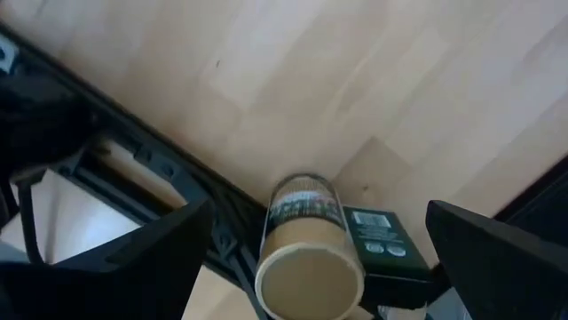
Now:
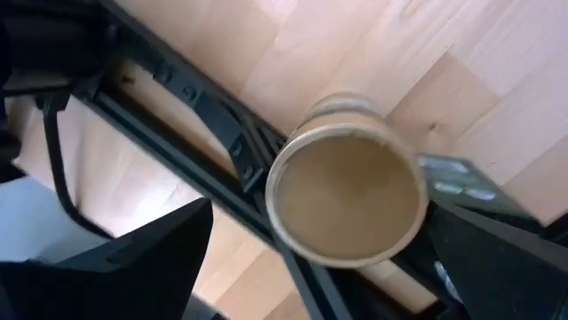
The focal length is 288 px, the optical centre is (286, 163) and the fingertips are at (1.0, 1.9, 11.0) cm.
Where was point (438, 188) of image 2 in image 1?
[369, 247]
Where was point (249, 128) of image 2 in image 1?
[221, 199]
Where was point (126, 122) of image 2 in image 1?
[104, 190]
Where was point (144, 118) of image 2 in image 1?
[121, 186]
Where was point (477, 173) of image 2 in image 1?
[397, 226]
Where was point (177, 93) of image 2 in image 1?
[156, 171]
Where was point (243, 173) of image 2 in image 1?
[220, 243]
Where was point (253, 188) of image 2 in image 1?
[229, 254]
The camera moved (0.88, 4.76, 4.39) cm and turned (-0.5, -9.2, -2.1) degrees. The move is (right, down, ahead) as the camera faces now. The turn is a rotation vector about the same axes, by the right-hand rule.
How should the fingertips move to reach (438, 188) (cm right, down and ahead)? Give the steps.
Match in image 1: (369, 247)
Lens distortion: small
Without the rotation = (369, 247) rotated by (0.5, 9.2, 2.1) degrees = (418, 253)
Parallax in y = 253 - 188 = 65 px
Pixels from centre = 253 - 163 = 90 px
Depth = (focal length · move down - pixels from centre · move ahead) / parallax = (288 · 4.76 - 90 · 4.39) / 65 = (1370.88 - 395.1) / 65 = 975.78 / 65 = 15.0 cm
Right of the camera = (x - centre x) · depth / focal length = (438 - 286) · 15.0 / 288 = 7.9 cm
Down from the camera = (y - centre y) · depth / focal length = (188 - 163) · 15.0 / 288 = 1.3 cm
Offset = (right, down, depth) - fingertips = (7.9, 1.3, 15.0) - (1.0, 1.9, 11.0) = (6.9, -0.6, 4.0) cm
Is that point where the fingertips would close? no
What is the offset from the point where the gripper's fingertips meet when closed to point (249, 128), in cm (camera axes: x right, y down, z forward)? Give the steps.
Match in image 1: (221, 199)
Lens distortion: small
Without the rotation = (221, 199) rotated by (0.5, 9.2, 2.1) degrees = (267, 194)
Parallax in y = 194 - 128 = 66 px
Pixels from centre = 194 - 163 = 31 px
Depth = (focal length · move down - pixels from centre · move ahead) / parallax = (288 · 4.76 - 31 · 4.39) / 66 = (1370.88 - 136.09) / 66 = 1234.79 / 66 = 18.7 cm
Right of the camera = (x - centre x) · depth / focal length = (249 - 286) · 18.7 / 288 = -2.4 cm
Down from the camera = (y - centre y) · depth / focal length = (128 - 163) · 18.7 / 288 = -2.3 cm
Offset = (right, down, depth) - fingertips = (-2.4, -2.3, 18.7) - (1.0, 1.9, 11.0) = (-3.4, -4.2, 7.7) cm
Is that point where the fingertips would close? no
